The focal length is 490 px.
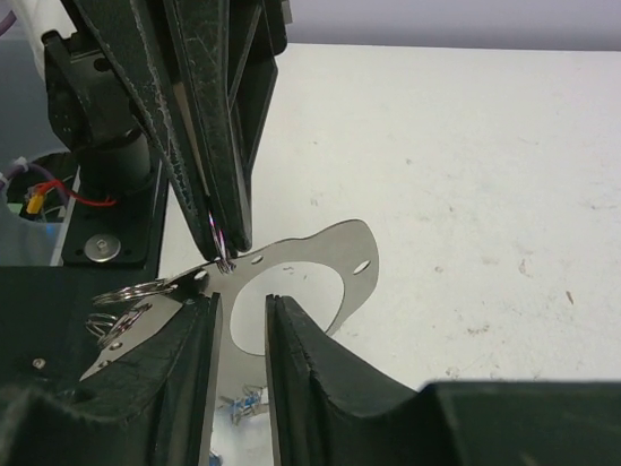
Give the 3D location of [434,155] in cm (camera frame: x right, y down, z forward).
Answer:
(12.8, -8.1, 53.6)

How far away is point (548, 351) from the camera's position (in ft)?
1.315

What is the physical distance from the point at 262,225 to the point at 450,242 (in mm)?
170

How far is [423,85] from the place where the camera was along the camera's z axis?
0.621m

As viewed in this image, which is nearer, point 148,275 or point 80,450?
point 80,450

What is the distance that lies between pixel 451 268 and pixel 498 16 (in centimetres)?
41.6

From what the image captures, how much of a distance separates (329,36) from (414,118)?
0.620 feet

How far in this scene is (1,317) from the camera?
34.5cm

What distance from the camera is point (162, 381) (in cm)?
7.8

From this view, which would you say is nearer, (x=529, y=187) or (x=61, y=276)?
(x=61, y=276)

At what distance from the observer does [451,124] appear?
57.5cm

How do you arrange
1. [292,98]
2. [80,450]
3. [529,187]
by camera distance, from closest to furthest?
[80,450]
[529,187]
[292,98]

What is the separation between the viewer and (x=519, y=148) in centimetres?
56.3

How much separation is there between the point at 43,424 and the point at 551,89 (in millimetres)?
714

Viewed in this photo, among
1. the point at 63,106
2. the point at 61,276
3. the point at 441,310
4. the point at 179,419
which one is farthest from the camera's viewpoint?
the point at 441,310

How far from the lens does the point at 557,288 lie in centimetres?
44.3

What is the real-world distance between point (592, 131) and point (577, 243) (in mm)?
187

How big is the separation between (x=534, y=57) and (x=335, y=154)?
1.167ft

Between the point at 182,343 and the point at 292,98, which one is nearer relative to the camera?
the point at 182,343

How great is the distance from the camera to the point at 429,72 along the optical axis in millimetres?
640

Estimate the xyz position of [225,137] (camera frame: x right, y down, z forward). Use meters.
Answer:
(-0.022, -0.024, 0.122)

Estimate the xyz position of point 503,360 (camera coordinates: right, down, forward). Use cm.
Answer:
(14.6, 9.7, 39.0)

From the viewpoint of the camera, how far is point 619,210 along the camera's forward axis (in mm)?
517
